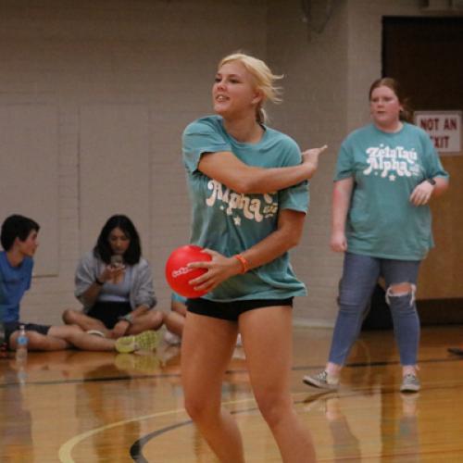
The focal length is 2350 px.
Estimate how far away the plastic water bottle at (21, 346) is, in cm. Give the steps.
Edges: (24, 325), (20, 362)
True size ≈ 27.0 cm
Apparent size = √((24 - 20)² + (362 - 325)²) = 37 px
Depth = focal length × true size / apparent size = 2350 × 27.0 / 37 = 1714.9 cm
